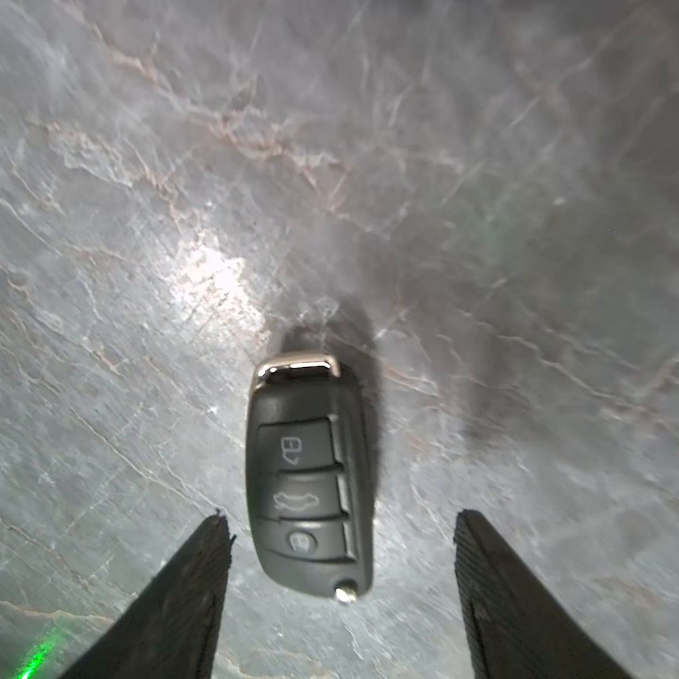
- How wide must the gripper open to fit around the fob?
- 0.032m.
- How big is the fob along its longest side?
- 0.065m.
